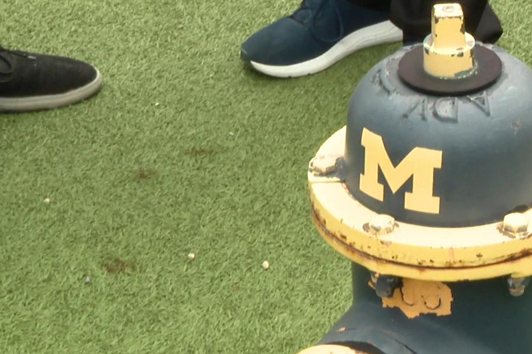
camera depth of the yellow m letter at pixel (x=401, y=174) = 1.52 metres
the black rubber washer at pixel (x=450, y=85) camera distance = 1.52 metres
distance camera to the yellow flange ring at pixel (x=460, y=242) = 1.51 metres
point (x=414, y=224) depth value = 1.54 metres
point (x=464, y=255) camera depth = 1.51 metres
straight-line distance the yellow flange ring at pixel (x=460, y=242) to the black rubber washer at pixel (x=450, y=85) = 0.17 metres
